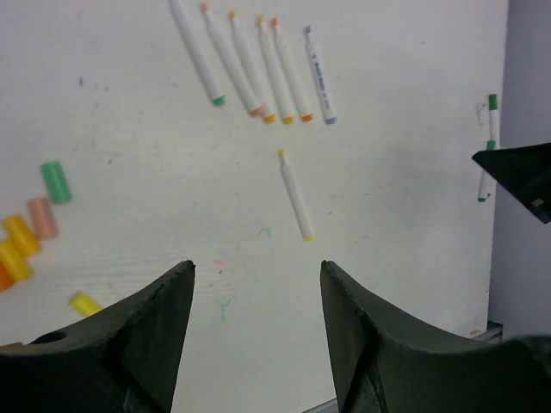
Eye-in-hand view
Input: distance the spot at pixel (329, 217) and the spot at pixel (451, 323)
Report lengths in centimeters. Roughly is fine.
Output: Around 38 centimeters
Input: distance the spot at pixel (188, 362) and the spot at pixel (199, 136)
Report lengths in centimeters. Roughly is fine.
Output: Around 22 centimeters
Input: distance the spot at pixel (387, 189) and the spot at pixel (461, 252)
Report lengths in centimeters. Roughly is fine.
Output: Around 25 centimeters
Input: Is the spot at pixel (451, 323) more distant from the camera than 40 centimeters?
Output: Yep
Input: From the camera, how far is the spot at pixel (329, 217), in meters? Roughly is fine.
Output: Around 0.42 meters
